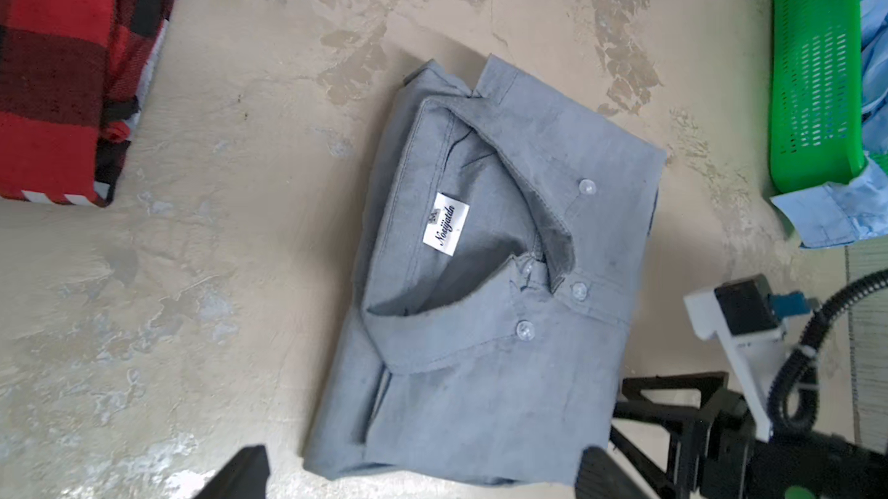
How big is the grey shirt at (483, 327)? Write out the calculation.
Actual size ~ 25.6 cm
Edges: (446, 480), (544, 83)
Size in pixels = sqrt((544 - 446)**2 + (480 - 83)**2) = 409 px
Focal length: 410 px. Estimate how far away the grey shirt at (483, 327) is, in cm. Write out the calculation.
Distance from the camera = focal length * actual size / size in pixels = 410 * 25.6 / 409 = 25.7 cm
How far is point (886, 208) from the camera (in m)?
0.444
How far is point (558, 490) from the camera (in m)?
0.336
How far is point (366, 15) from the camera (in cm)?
30.4
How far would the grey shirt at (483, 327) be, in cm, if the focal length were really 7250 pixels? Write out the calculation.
Distance from the camera = focal length * actual size / size in pixels = 7250 * 25.6 / 409 = 453.8 cm
